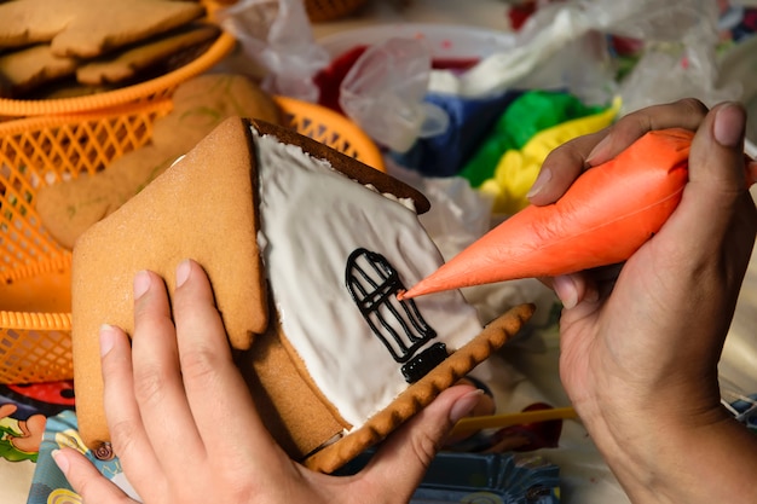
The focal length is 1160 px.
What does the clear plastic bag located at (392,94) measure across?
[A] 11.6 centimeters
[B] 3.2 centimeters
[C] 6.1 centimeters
[C] 6.1 centimeters
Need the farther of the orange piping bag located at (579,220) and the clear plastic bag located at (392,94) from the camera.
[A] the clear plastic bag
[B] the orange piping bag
[A] the clear plastic bag
